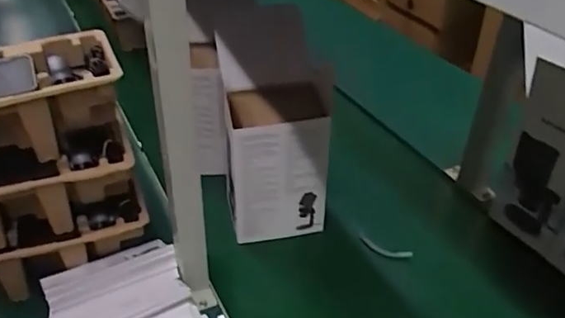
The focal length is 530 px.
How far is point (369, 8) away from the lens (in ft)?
8.05

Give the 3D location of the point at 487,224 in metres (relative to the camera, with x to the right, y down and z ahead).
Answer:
(0.370, 0.119, 0.977)

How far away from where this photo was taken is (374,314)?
904 mm

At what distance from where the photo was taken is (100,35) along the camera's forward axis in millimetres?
718

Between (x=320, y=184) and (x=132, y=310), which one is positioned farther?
(x=320, y=184)

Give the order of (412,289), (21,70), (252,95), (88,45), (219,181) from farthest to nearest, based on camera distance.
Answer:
(219,181) → (412,289) → (252,95) → (88,45) → (21,70)

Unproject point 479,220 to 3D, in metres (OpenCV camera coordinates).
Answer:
(0.360, 0.112, 0.986)

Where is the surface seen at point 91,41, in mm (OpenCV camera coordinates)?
(-265, -162, 716)

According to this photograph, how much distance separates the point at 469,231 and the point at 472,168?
123 mm

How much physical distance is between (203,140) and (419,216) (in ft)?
1.53

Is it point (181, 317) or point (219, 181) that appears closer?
point (181, 317)

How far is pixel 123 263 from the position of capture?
739 mm

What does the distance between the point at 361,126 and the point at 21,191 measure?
30.52 inches

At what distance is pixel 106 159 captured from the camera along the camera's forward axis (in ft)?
2.26

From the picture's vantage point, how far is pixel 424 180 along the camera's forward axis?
3.504 feet

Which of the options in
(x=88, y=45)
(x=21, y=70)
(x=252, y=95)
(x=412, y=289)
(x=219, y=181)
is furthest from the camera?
(x=219, y=181)

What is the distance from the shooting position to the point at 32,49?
691mm

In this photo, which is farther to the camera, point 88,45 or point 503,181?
point 503,181

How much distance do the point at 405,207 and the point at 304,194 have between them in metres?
0.35

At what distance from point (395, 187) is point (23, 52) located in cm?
75.1

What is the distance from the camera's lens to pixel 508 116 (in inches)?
33.84

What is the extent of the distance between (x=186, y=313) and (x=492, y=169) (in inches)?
22.29

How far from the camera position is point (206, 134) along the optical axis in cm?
94.3
